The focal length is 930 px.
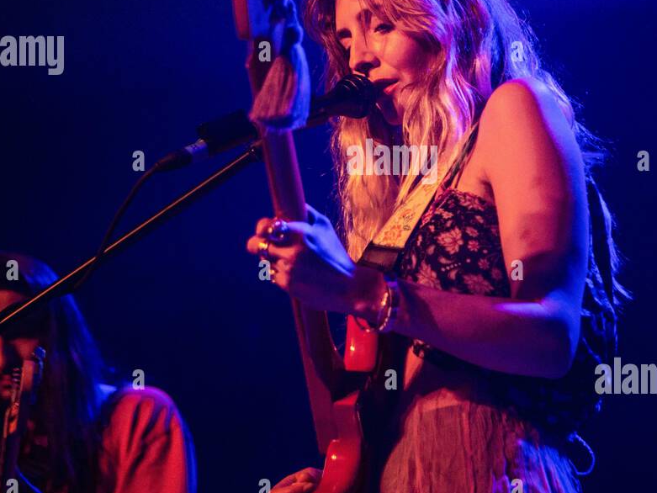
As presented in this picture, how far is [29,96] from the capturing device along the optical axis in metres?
2.40

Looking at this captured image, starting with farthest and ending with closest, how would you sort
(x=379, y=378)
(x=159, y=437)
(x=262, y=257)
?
1. (x=159, y=437)
2. (x=379, y=378)
3. (x=262, y=257)

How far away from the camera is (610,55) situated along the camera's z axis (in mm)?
2258

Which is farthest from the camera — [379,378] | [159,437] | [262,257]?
[159,437]

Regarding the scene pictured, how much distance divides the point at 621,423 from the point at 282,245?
142 centimetres

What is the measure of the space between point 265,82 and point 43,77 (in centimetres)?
122

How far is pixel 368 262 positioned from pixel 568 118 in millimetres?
445

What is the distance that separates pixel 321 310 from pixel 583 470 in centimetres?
61

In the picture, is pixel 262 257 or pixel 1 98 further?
pixel 1 98

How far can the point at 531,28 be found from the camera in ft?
7.14

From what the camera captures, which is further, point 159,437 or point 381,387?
point 159,437

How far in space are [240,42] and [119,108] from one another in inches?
13.8

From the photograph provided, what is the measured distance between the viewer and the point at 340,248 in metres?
1.29

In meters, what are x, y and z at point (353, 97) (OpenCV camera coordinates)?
(0.04, -0.26, 1.62)

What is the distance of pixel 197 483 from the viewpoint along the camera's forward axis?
2.32 metres

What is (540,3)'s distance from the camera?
2.22 m

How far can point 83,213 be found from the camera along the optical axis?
236 centimetres

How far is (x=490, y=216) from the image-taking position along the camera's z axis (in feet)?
5.00

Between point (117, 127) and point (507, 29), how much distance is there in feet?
3.47

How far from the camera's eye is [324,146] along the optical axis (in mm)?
2313

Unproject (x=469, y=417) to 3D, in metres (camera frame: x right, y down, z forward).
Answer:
(0.23, 0.28, 1.50)

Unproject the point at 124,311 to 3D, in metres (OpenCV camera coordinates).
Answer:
(-0.52, 0.16, 2.40)

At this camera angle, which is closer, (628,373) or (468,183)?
(468,183)
